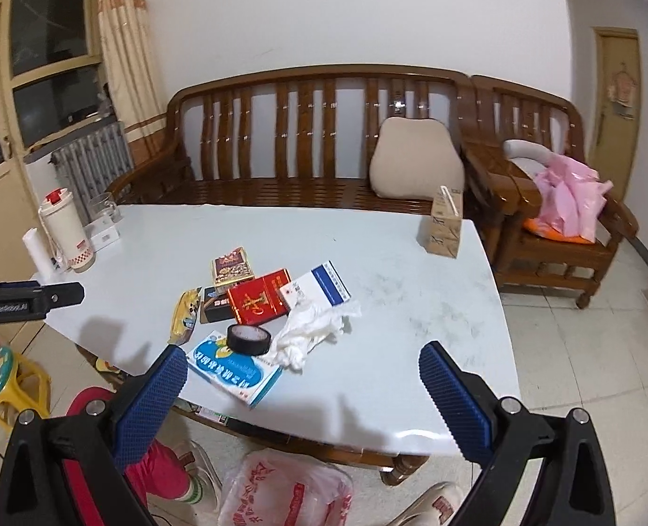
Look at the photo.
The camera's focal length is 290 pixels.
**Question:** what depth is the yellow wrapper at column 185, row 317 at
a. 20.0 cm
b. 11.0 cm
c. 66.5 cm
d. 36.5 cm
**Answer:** d

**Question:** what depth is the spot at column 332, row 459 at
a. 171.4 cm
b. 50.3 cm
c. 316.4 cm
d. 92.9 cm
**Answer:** b

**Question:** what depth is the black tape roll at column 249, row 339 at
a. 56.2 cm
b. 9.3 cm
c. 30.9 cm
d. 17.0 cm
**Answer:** c

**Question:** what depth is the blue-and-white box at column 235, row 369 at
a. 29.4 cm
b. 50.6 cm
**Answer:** a

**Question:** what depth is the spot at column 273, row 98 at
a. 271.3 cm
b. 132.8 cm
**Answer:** b

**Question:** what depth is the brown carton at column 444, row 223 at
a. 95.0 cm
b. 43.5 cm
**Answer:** b

